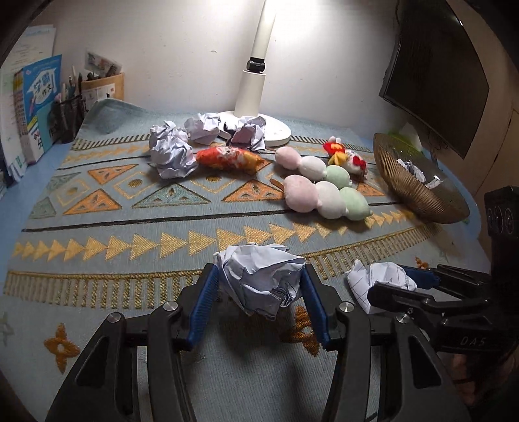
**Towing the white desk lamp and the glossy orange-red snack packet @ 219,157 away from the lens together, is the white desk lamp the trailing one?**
no

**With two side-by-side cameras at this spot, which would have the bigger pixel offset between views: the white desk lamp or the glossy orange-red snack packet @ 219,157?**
the glossy orange-red snack packet

